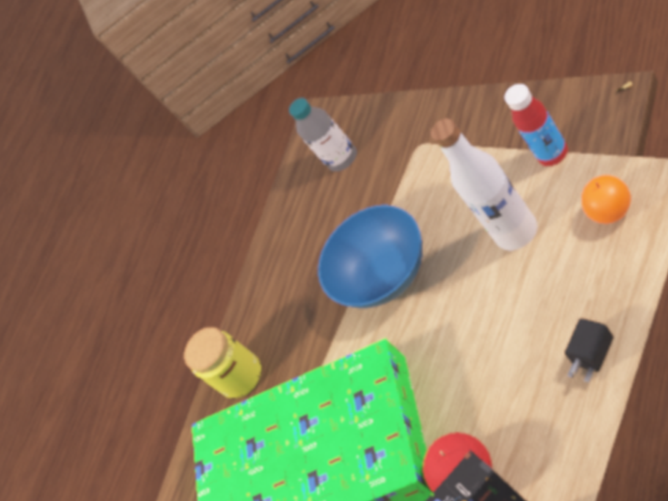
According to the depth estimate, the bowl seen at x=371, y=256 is 1.54 meters from the camera.
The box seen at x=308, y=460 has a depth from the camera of 1.35 meters.
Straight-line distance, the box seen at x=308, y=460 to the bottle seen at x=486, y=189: 0.40 meters.
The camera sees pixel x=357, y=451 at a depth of 1.33 meters.
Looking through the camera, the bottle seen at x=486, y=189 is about 1.33 meters away.
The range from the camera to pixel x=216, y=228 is 2.93 meters.
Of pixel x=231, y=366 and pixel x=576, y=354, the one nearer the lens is pixel x=576, y=354.
